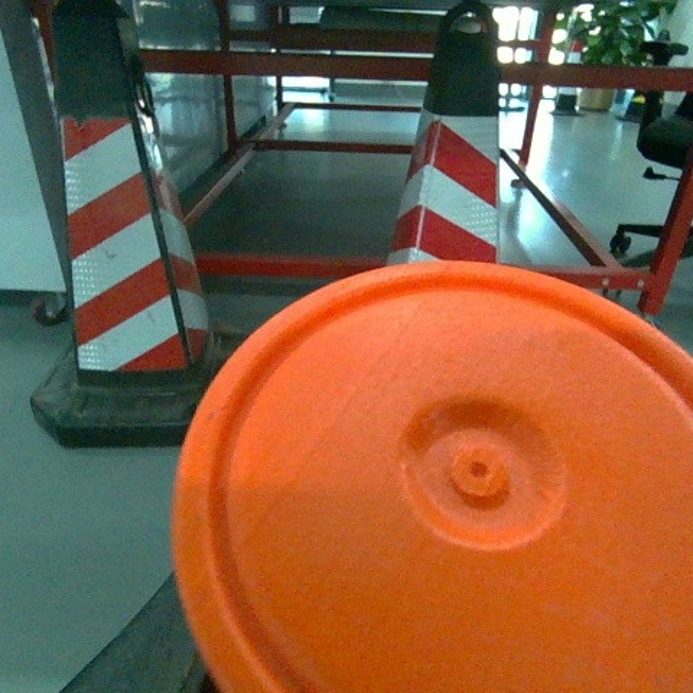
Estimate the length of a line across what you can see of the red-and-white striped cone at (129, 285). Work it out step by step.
True size ≈ 58.2 cm
Edge pixels: (121, 443), (142, 70)
Apparent size = √((142 − 121)² + (443 − 70)²) = 374 px
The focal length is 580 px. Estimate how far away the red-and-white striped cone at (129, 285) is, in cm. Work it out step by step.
Distance = focal length × true size ÷ apparent size = 580 × 58.2 ÷ 374 = 90.3 cm
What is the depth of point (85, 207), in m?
0.867
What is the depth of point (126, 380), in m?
0.990
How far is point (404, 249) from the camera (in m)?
0.985
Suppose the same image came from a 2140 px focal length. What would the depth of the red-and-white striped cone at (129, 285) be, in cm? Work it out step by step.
Distance = focal length × true size ÷ apparent size = 2140 × 58.2 ÷ 374 = 333.0 cm
